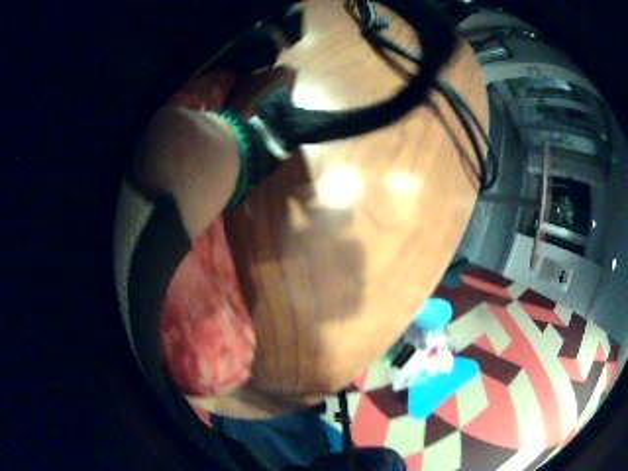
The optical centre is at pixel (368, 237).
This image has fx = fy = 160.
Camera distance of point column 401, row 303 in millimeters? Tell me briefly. About 80 mm from the camera.
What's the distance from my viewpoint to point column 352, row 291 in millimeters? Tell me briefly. 64 mm from the camera.
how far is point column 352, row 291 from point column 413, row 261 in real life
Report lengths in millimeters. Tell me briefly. I get 33 mm.
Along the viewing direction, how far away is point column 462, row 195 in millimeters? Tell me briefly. Roughly 81 mm.
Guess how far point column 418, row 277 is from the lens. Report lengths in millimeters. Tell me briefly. It's roughly 81 mm from the lens.
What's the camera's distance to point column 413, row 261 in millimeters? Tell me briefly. Around 77 mm.
